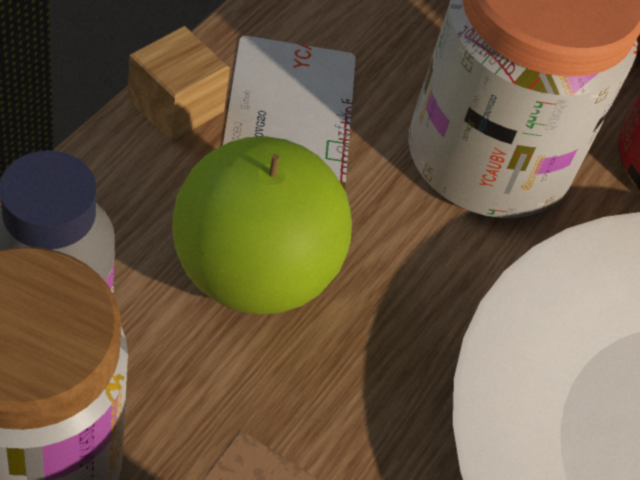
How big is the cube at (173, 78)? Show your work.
Real size ~ 4.3 cm
Endpoints: (143, 48), (212, 117)
Apparent size = sqrt((212 - 143)**2 + (117 - 48)**2) = 98 px
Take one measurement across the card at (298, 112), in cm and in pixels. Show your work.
Real size ~ 5.3 cm
Endpoints: (230, 102), (350, 121)
Apparent size = sqrt((350 - 230)**2 + (121 - 102)**2) = 121 px
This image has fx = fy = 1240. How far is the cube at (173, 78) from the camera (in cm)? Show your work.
Depth = focal length * real size / apparent size = 1240 * 4.3 / 98 = 54.4 cm
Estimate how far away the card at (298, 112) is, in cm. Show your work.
Depth = focal length * real size / apparent size = 1240 * 5.3 / 121 = 54.3 cm
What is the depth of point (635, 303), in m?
0.504
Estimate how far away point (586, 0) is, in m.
0.463
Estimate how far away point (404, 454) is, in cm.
45.7
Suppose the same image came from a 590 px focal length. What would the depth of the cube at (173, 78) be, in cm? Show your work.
Depth = focal length * real size / apparent size = 590 * 4.3 / 98 = 25.9 cm
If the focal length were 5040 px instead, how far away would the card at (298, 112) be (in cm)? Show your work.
Depth = focal length * real size / apparent size = 5040 * 5.3 / 121 = 220.8 cm
